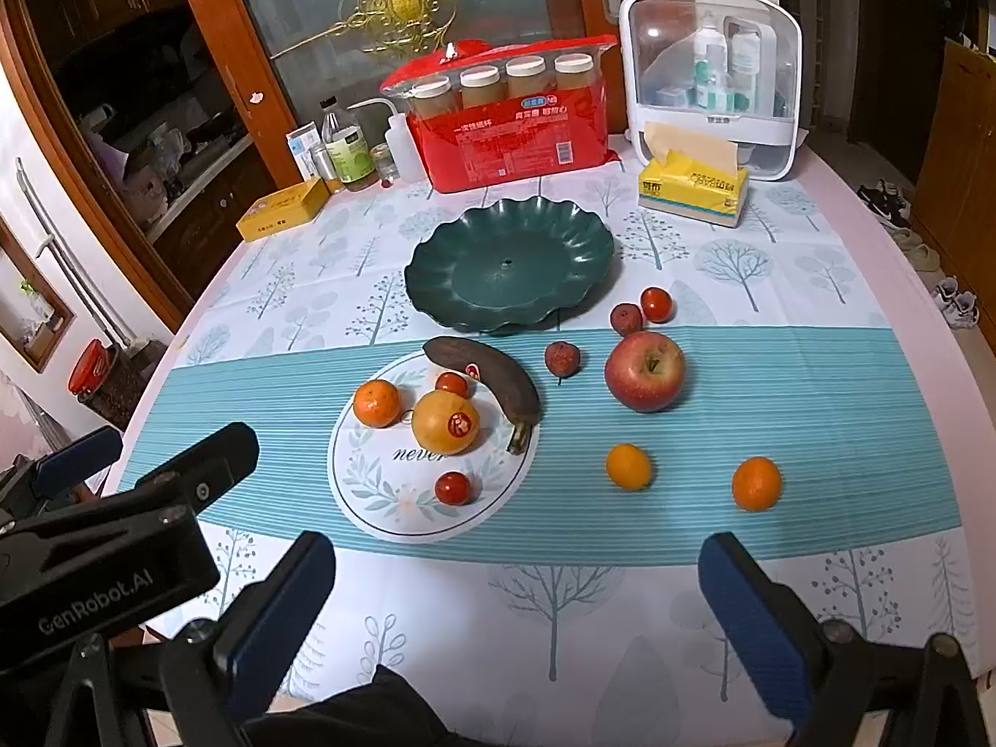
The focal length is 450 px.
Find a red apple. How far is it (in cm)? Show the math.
Location: (647, 363)
Opposite edges: (620, 402), (672, 340)
Apparent span = sqrt((672 - 620)**2 + (402 - 340)**2) = 81 px
Actual span ~ 6.4 cm
Distance = focal length * actual span / apparent span = 450 * 6.4 / 81 = 35.6 cm
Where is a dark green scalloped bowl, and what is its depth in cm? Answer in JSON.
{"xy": [513, 261], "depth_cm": 50.3}
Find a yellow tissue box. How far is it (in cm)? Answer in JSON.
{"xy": [294, 205], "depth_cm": 68.7}
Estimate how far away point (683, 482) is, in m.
0.324
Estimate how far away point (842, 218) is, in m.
0.470
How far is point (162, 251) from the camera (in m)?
1.110
